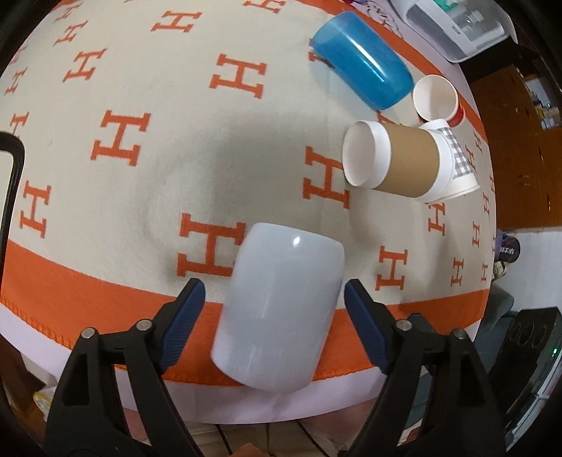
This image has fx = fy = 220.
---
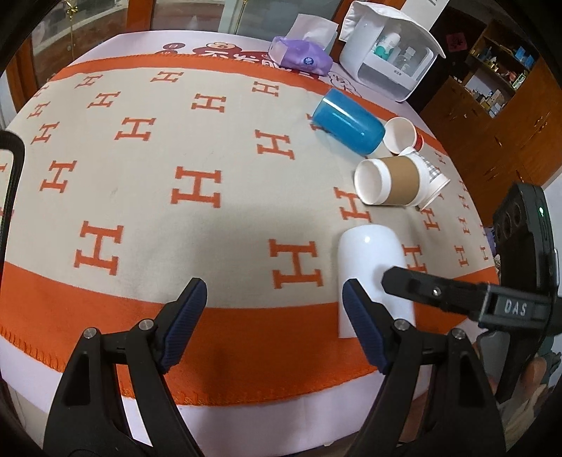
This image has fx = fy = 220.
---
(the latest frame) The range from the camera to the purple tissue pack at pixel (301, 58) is 403 mm.
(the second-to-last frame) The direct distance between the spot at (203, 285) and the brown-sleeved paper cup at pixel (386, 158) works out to 147 mm.
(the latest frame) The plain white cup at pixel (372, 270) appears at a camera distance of 158 mm.
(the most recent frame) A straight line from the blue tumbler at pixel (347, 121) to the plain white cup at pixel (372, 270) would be 220 mm long.
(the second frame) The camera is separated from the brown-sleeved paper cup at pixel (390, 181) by 218 mm.
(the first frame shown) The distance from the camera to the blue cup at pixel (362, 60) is 153 mm.
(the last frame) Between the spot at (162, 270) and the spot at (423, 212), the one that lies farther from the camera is the spot at (423, 212).
